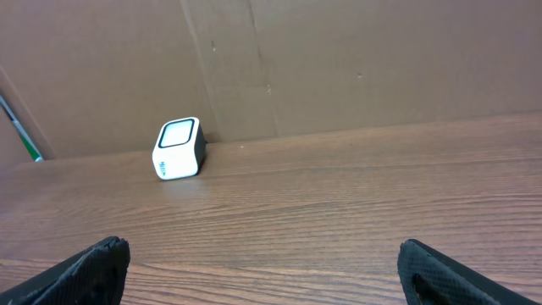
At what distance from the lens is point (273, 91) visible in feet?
2.03

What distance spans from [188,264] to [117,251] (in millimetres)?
294

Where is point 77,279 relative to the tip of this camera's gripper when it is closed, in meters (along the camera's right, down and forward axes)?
(-0.048, -0.003, -0.027)

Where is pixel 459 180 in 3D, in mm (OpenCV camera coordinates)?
(273, 42, 389)

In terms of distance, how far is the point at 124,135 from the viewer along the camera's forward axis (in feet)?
2.58

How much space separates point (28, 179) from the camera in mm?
758

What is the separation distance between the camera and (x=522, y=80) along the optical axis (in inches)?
19.92

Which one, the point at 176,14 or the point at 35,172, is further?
the point at 35,172

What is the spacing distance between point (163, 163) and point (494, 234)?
1.747 feet

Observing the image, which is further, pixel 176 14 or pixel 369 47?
pixel 176 14

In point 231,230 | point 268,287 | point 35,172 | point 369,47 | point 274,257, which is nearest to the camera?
point 268,287

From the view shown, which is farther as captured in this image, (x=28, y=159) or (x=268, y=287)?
(x=28, y=159)

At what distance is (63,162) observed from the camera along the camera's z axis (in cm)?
82.7

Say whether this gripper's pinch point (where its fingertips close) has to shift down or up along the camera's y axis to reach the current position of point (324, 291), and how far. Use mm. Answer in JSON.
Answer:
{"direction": "down", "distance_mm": 109}

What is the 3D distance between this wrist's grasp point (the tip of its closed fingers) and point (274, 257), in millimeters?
256

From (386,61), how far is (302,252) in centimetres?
41.2

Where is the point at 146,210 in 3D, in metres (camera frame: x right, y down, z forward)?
(-0.216, 0.105, 0.486)

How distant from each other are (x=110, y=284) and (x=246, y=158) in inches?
20.16

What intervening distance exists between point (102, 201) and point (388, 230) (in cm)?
52.6

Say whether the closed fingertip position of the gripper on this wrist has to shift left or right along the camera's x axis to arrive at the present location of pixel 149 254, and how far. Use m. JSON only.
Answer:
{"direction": "left", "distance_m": 0.166}

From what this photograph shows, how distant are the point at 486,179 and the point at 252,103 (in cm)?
45.8

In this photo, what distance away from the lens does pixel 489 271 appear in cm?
26.3

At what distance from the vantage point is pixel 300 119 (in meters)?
0.64

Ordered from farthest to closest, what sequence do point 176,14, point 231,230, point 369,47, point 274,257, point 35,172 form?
1. point 35,172
2. point 176,14
3. point 369,47
4. point 231,230
5. point 274,257

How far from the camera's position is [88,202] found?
558 mm

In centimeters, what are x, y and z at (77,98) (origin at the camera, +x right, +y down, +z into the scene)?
(-53.7, -14.8, 76.5)

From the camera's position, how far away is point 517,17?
46.3 cm
